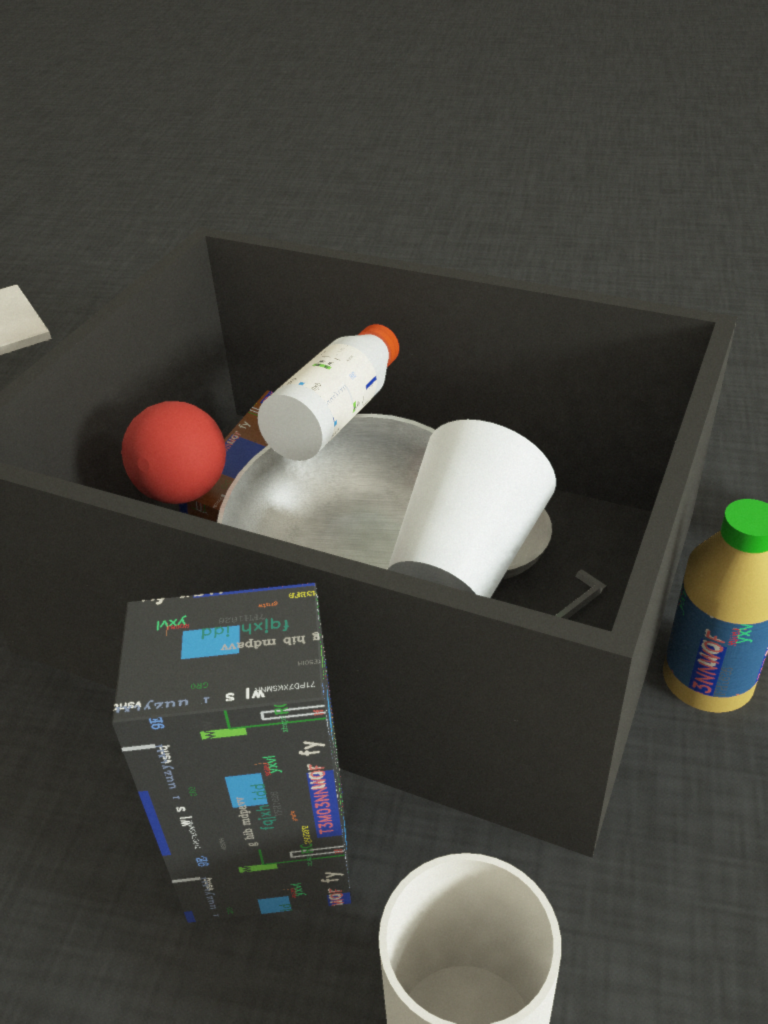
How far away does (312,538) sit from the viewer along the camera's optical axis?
64.5 centimetres

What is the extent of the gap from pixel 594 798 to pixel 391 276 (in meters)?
0.384

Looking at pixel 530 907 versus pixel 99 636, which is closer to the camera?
pixel 530 907

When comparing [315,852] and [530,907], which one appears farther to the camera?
[315,852]

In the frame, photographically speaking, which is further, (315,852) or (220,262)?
(220,262)

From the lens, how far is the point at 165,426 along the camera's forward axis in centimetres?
61.0

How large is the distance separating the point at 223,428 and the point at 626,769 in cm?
44.3

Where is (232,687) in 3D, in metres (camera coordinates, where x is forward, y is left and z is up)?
(0.409, 0.063, -0.073)

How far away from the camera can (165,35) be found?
5.574 feet

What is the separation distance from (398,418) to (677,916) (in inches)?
13.20

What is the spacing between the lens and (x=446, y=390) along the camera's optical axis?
741 mm

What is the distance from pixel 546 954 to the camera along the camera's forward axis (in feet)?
1.364

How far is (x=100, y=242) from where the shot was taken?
3.663 ft

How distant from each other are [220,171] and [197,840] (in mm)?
992

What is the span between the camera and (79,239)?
1.124m

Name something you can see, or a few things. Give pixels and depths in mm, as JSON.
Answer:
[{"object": "bottle", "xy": [327, 393], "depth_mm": 596}, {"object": "hex key", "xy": [586, 596], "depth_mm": 666}]

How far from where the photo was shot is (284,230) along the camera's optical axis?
111.9 cm

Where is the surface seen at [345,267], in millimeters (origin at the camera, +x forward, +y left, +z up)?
(707, 28, 177)
